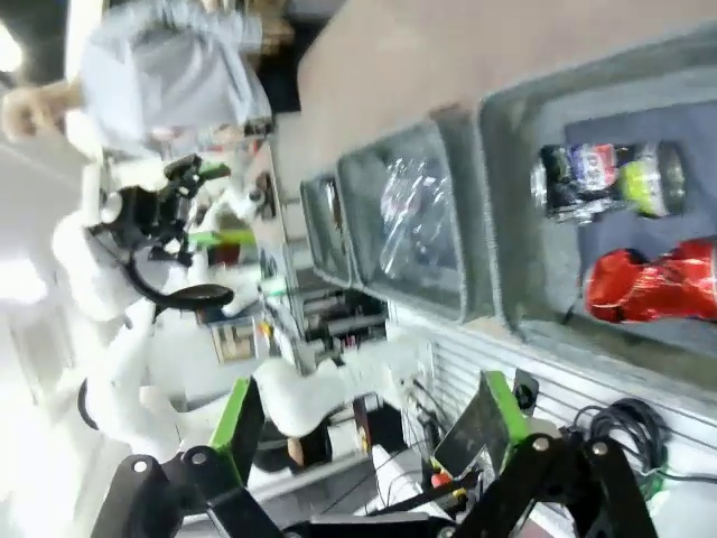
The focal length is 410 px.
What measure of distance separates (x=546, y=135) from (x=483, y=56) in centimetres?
14.2

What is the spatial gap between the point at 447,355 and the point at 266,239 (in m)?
1.83

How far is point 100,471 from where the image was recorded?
242.0 centimetres

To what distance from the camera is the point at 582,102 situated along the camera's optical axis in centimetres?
28.3

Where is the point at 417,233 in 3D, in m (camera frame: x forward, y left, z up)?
(0.614, -0.089, 0.065)

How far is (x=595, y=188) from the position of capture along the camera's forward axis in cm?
29.3

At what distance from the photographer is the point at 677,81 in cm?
19.9

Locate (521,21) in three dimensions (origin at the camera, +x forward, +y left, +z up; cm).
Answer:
(33.3, -16.6, 26.0)

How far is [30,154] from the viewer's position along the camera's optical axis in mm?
2377

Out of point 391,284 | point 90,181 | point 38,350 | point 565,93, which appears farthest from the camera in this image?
point 38,350

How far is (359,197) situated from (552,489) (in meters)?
0.57

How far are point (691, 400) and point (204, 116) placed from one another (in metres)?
1.12

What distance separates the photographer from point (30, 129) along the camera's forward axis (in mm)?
750

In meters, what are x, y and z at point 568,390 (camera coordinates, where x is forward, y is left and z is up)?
(0.554, -0.324, -0.177)

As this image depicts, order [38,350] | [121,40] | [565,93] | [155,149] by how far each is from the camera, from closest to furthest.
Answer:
[565,93], [121,40], [155,149], [38,350]

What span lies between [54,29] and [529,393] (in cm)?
651.1

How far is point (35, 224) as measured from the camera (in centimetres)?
241.1

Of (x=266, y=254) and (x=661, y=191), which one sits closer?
(x=661, y=191)

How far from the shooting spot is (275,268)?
2.33 meters

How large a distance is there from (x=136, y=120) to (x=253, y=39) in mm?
369

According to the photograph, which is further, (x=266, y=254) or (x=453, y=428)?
(x=266, y=254)

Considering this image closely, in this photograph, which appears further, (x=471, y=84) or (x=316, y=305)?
(x=316, y=305)

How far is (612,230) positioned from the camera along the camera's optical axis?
296 mm
